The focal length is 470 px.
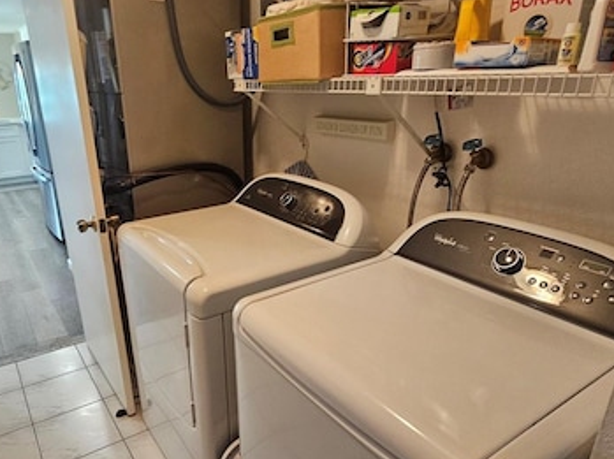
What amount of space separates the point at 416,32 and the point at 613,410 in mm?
894

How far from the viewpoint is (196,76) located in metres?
1.90

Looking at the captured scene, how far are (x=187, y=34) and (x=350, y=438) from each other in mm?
1651

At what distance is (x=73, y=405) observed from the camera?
2065mm

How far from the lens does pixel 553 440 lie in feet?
2.21

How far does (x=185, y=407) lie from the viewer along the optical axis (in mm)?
1395

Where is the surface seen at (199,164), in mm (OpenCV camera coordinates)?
(-476, -277, 1981)

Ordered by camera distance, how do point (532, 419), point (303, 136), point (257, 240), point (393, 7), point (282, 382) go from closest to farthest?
point (532, 419) < point (282, 382) < point (393, 7) < point (257, 240) < point (303, 136)

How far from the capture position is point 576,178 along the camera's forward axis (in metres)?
1.19

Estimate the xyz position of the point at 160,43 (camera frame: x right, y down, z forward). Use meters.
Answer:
(-0.58, -0.72, 1.78)

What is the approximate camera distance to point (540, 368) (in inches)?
32.3

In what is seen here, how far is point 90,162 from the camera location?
1561 millimetres

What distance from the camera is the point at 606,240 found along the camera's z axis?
116 cm

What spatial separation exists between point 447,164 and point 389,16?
0.47m

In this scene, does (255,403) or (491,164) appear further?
(491,164)

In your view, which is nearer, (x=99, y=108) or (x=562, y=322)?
(x=562, y=322)

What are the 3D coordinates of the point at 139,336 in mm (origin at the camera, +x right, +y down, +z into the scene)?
(-626, 399, 1641)

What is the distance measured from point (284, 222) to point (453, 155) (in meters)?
0.57

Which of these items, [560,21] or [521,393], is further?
[560,21]

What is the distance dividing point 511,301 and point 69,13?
150cm

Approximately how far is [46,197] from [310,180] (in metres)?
3.55

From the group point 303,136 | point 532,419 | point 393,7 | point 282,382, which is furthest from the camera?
point 303,136

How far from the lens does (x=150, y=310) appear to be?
1465mm
